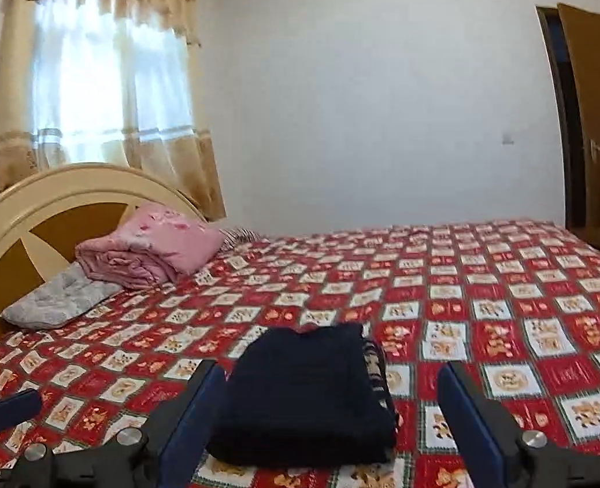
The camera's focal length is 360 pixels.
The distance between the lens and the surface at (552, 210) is 209 cm.
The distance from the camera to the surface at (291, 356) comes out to 51 cm.
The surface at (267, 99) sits 248 cm from the camera.
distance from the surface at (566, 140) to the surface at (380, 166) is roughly 142 cm
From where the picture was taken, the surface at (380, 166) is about 238 cm away.
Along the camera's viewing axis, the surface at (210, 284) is 115 cm out.
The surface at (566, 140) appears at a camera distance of 193 cm.
